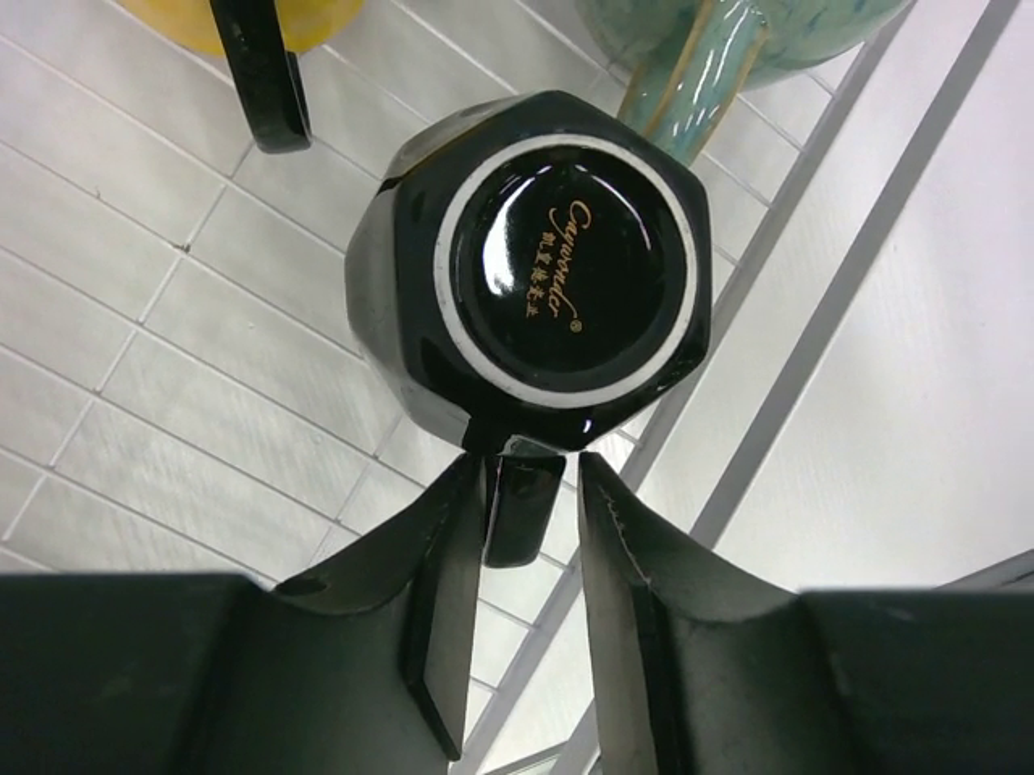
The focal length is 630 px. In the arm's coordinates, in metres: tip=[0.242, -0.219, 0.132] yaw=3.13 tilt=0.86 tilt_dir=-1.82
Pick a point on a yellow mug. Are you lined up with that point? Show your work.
Yellow mug: pixel (260, 36)
Going straight down, the gripper lands at: (529, 469)
Offset right in the image ~ -0.059 m
Offset up in the image ~ 0.098 m
Image right, in the arm's axes = (cos(yaw), sin(yaw)) = (cos(3.13), sin(3.13)) = (-1.000, 0.012)
Image up, in the arm's axes = (-sin(yaw), cos(yaw)) = (-0.012, -1.000)
Move = offset right * image right + offset up * image up = -0.059 * (-1.000, 0.012) + 0.098 * (-0.012, -1.000) = (0.058, -0.099) m
Target = tip + move = (0.242, -0.219) + (0.058, -0.099) = (0.300, -0.318) m
Distance to move = sqrt(0.058**2 + (-0.099)**2) = 0.115 m
Lined up (within 0.02 m)? 0.115 >= 0.02, so no
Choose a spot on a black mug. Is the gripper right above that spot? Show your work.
Black mug: pixel (529, 254)
Going straight down, the gripper lands at: (529, 469)
Offset right in the image ~ -0.009 m
Offset up in the image ~ 0.043 m
Image right, in the arm's axes = (cos(yaw), sin(yaw)) = (cos(3.13), sin(3.13)) = (-1.000, 0.012)
Image up, in the arm's axes = (-sin(yaw), cos(yaw)) = (-0.012, -1.000)
Move = offset right * image right + offset up * image up = -0.009 * (-1.000, 0.012) + 0.043 * (-0.012, -1.000) = (0.008, -0.043) m
Target = tip + move = (0.242, -0.219) + (0.008, -0.043) = (0.250, -0.262) m
Distance to move = sqrt(0.008**2 + (-0.043)**2) = 0.044 m
Lined up (within 0.02 m)? 0.044 >= 0.02, so no
